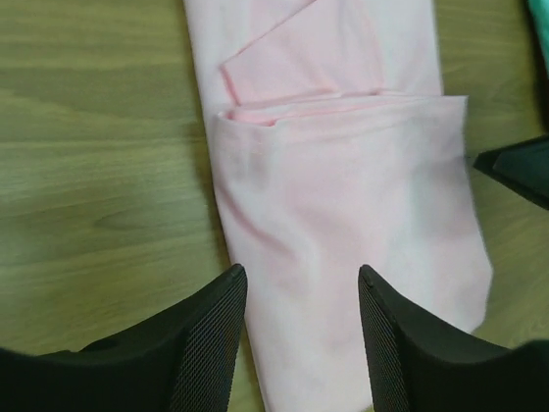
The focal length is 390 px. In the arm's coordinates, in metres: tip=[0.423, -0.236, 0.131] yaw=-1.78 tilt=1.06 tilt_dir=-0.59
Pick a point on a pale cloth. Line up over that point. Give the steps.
Pale cloth: at (336, 142)
Going straight down, the gripper lands at: (209, 265)
Gap right in the picture ≈ 0.093 m
Gap up in the picture ≈ 0.091 m
Picture right, in the arm's axes = (cos(yaw), sin(yaw)) = (cos(-1.78), sin(-1.78)) = (-0.208, -0.978)
Picture up, in the arm's axes = (-sin(yaw), cos(yaw)) = (0.978, -0.208)
Move = gap right · picture right + gap up · picture up = 0.093 · (-0.208, -0.978) + 0.091 · (0.978, -0.208) = (0.070, -0.110) m
Goal = tip + move = (0.423, -0.236) + (0.070, -0.110) = (0.493, -0.346) m
Distance to move = √(0.070² + (-0.110)²) = 0.130 m
Lined up before moving (within 0.02 m)? 0.130 ≥ 0.02, so no
